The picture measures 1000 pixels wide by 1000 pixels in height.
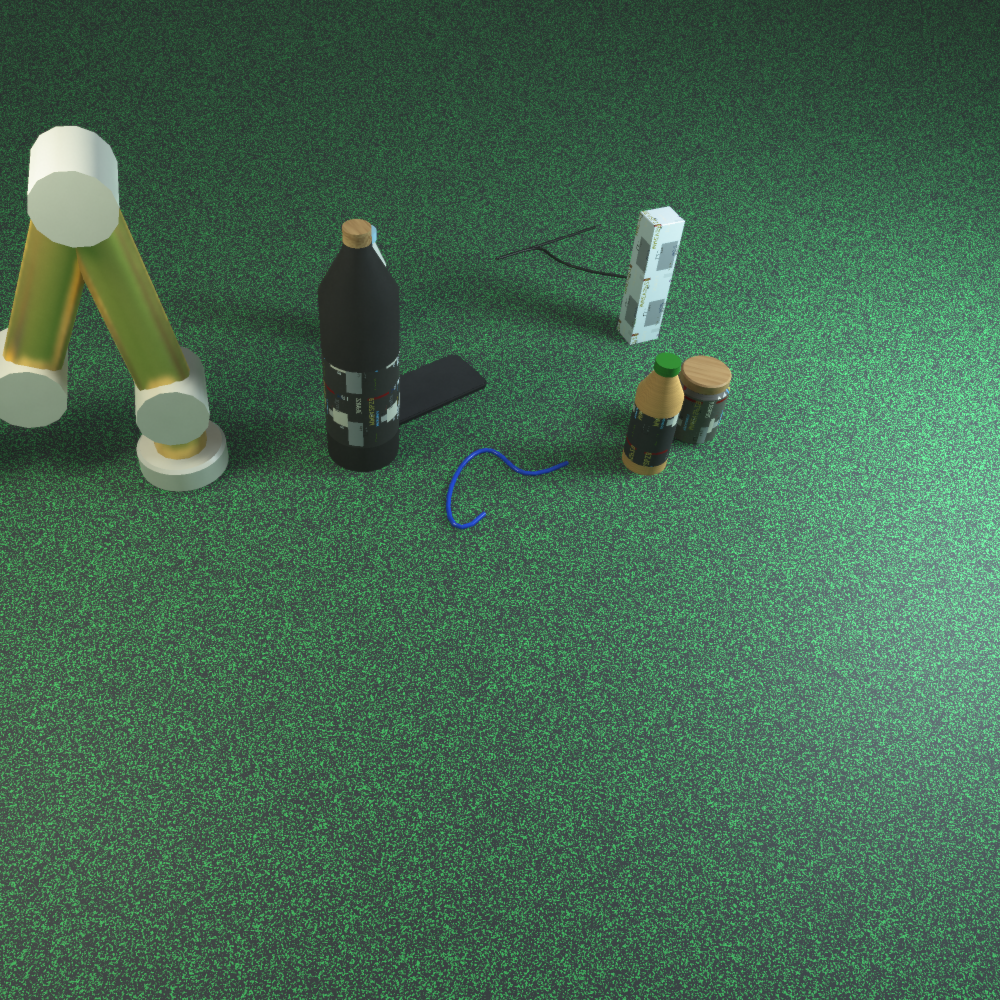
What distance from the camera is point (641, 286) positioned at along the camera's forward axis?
1376mm

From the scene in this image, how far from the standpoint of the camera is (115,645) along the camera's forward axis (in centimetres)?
103.5

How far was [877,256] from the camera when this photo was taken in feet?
5.452

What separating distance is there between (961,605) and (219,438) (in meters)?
0.883

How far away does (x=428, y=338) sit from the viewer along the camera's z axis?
56.00 inches

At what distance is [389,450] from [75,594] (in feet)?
1.268

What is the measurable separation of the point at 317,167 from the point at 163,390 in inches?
30.65

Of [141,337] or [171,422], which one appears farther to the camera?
[171,422]

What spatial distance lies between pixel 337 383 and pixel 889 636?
0.675 meters

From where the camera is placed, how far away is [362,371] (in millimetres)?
1119

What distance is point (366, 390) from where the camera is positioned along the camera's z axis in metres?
1.139

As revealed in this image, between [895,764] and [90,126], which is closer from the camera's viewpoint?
[895,764]

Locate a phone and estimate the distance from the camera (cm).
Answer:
(436, 386), 134.0 cm

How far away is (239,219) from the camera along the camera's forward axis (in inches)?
62.79

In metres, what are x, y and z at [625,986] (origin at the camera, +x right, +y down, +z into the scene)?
(0.104, 0.405, 0.842)

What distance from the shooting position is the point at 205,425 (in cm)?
113.3

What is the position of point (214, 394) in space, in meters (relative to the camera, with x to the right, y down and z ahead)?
(-0.369, -0.136, 1.308)

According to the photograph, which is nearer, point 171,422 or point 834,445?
point 171,422

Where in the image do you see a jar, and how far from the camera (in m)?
(702, 398), 1.251 m
